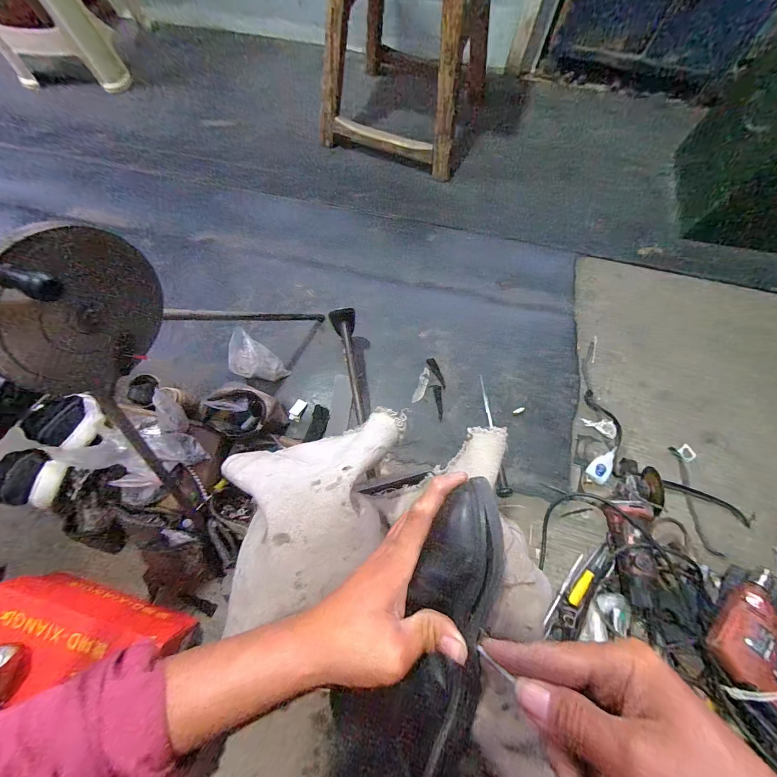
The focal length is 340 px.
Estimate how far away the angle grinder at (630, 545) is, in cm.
67.8
